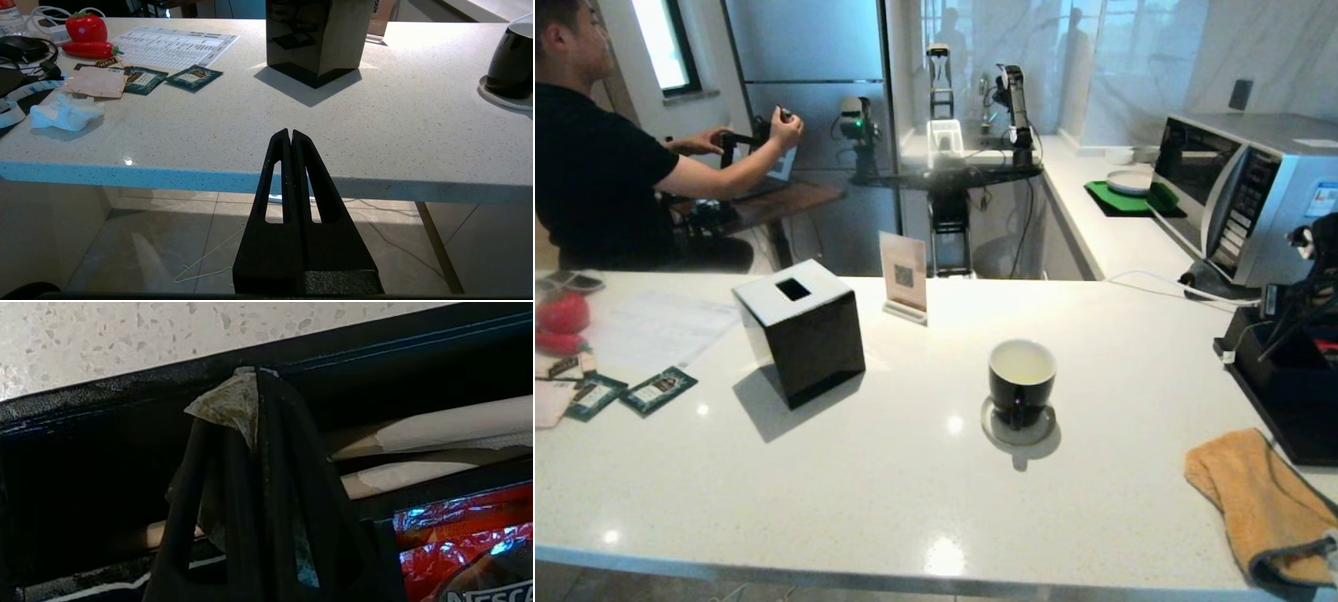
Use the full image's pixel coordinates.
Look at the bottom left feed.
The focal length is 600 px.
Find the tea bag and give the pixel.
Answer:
(229, 408)

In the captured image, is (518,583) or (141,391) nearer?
(141,391)

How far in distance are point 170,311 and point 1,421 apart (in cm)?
11.6

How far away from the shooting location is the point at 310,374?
5.21 inches

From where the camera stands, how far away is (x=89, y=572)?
123 mm

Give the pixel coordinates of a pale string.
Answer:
(100, 590)

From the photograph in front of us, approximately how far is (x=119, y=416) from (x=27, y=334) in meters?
0.110

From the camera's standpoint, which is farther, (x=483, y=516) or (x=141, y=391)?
(x=483, y=516)

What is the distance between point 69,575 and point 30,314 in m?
0.124

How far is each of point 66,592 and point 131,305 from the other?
12.8 cm

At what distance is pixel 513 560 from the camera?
0.169 metres

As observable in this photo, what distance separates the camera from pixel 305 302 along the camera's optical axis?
0.754 ft

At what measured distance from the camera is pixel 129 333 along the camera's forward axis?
0.216 metres

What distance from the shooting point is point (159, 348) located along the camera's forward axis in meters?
0.217

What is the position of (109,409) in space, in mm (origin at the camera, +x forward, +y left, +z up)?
(120, 33, 9)

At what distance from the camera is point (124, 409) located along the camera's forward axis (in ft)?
0.398

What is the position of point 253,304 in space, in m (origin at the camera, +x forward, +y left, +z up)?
(0.225, 0.005, 0.056)

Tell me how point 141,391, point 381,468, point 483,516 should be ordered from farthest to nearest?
point 483,516 > point 381,468 > point 141,391

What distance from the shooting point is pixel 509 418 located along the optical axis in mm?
148
